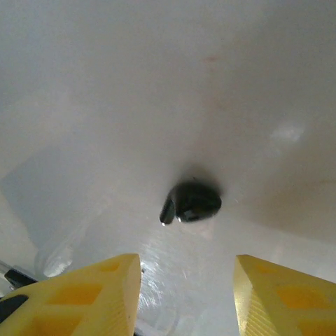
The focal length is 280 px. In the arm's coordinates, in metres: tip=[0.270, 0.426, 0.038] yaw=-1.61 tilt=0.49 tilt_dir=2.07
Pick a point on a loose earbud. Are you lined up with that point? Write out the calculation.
Loose earbud: at (192, 203)
Where the gripper would land: (210, 219)
Error right in the image: about -0.005 m
Error up in the image: about 0.016 m
Image right, in the arm's axes = (cos(yaw), sin(yaw)) = (cos(-1.61), sin(-1.61)) = (-0.039, -0.999)
Image up, in the arm's axes = (-sin(yaw), cos(yaw)) = (0.999, -0.039)
Move = error right * image right + error up * image up = -0.005 * (-0.039, -0.999) + 0.016 * (0.999, -0.039) = (0.016, 0.004) m
Target = tip + move = (0.270, 0.426) + (0.016, 0.004) = (0.286, 0.430) m
Length of the move = sqrt(0.016^2 + 0.004^2) = 0.016 m
Lined up (within 0.02 m)? 0.016 < 0.02, so yes
